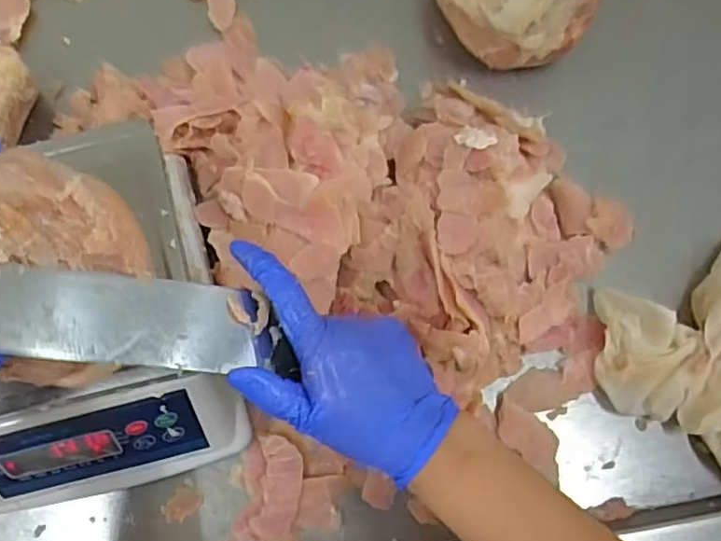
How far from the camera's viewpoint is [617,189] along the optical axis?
2.051 ft

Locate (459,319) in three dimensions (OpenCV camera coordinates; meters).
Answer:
(0.075, 0.042, 0.528)

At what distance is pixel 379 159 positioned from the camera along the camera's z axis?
0.558 metres

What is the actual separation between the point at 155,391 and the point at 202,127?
25.0cm

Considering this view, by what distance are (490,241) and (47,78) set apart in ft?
1.390

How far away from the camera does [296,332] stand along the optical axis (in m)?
0.365

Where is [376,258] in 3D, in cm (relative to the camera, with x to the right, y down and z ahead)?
(1.0, -0.6, 54.7)

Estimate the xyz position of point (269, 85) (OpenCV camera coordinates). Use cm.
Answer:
(-8.3, -15.5, 58.0)

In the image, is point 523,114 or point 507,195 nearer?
point 507,195

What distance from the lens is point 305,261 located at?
51.7 centimetres

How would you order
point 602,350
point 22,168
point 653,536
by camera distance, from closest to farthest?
point 22,168, point 653,536, point 602,350

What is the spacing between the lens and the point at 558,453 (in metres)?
0.542

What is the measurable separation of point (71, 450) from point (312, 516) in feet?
0.645

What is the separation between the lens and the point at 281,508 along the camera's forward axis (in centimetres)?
49.3

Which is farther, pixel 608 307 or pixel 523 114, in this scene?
pixel 523 114

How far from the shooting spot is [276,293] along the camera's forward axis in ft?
1.212

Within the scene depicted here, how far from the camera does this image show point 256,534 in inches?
19.12

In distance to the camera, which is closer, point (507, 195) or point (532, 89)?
point (507, 195)

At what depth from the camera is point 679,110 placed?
24.77 inches

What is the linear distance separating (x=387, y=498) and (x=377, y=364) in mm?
189

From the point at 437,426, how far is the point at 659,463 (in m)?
0.269

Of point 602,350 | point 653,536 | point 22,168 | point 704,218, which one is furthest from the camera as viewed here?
point 704,218

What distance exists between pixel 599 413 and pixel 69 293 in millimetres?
429
